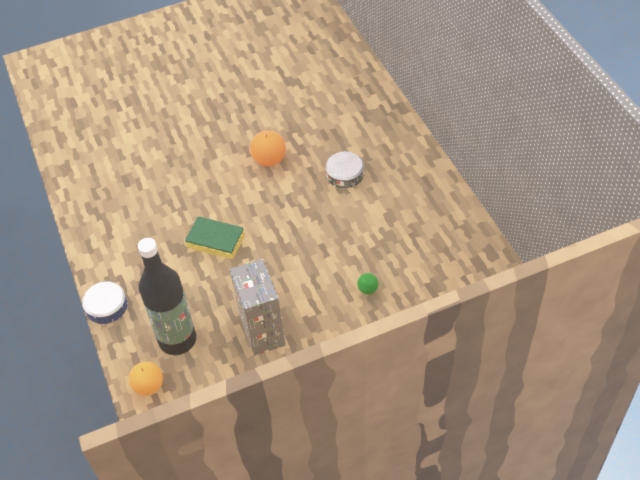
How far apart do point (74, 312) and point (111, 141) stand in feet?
3.137

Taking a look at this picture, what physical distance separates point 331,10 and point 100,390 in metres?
1.299

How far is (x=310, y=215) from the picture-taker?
6.540ft

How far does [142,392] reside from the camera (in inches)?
67.40

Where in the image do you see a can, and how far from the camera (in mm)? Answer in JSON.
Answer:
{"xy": [105, 302], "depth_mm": 1838}

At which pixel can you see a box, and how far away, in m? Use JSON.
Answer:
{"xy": [258, 306], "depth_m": 1.665}

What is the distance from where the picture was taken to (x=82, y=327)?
291.1 cm

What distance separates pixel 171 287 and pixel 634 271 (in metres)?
0.787

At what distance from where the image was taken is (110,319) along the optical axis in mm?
1835

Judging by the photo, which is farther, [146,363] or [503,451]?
[146,363]

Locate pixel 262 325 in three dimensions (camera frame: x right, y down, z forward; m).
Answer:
(-0.106, 0.158, 1.715)

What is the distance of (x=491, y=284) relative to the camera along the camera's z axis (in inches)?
46.58

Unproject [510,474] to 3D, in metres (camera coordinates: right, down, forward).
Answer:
(0.353, 0.435, 1.721)

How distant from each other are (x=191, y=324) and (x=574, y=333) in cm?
73.7

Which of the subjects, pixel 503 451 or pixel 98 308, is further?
pixel 98 308

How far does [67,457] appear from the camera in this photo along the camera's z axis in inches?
103.95

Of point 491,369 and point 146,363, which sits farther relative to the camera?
point 146,363

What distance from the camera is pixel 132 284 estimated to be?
1905 millimetres

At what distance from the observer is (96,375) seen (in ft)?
9.190
